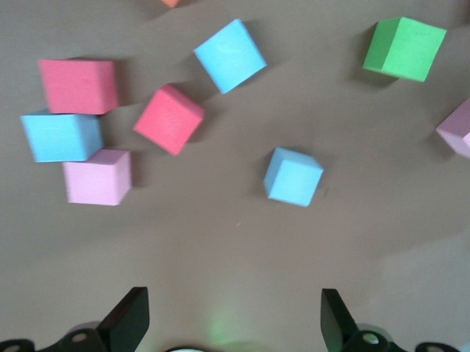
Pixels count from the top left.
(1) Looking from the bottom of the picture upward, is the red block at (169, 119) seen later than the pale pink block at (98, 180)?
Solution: yes
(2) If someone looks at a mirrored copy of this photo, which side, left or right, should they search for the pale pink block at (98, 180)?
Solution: right
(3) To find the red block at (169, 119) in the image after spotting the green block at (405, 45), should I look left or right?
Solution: left
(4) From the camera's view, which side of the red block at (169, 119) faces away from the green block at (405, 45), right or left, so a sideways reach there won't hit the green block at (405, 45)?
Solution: left
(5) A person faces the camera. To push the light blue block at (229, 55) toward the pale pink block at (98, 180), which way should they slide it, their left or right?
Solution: right
